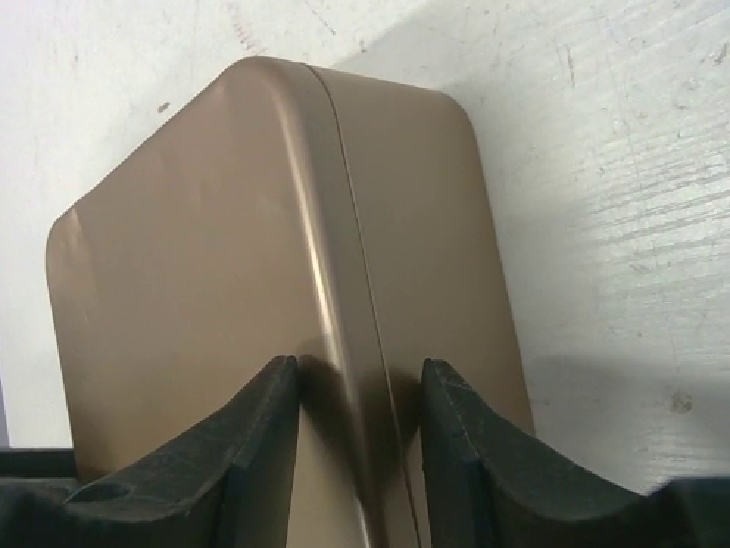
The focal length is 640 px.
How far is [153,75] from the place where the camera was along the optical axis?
330 millimetres

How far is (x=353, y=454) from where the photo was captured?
134 millimetres

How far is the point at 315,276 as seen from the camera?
5.44 inches

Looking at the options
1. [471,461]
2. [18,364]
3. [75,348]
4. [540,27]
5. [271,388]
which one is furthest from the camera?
[18,364]

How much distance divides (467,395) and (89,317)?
170mm

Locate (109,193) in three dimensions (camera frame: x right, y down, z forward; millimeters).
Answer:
(-84, -26, 211)

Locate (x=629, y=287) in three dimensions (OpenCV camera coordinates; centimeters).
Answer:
(6.4, 0.3, 15.4)

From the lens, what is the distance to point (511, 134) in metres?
0.176

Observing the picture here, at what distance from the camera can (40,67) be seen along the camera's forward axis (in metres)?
0.456

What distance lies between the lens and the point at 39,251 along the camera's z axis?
487mm

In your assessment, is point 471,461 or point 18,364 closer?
point 471,461

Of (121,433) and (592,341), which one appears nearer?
(592,341)

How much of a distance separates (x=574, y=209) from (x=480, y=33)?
59mm

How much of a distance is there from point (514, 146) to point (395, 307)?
0.061m

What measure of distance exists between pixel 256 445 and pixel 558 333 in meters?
0.101

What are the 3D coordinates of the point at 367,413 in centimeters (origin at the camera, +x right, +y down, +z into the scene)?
(0.0, 3.0, 13.5)

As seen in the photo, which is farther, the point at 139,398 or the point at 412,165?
the point at 139,398

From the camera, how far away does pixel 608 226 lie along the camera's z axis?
6.18 inches

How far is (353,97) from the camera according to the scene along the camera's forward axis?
15.4cm

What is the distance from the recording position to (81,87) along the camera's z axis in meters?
0.402

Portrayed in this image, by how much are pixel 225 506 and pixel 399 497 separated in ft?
0.227

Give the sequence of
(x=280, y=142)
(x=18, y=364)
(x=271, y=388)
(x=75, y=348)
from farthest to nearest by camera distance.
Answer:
1. (x=18, y=364)
2. (x=75, y=348)
3. (x=280, y=142)
4. (x=271, y=388)

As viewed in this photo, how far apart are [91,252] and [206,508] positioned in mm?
182
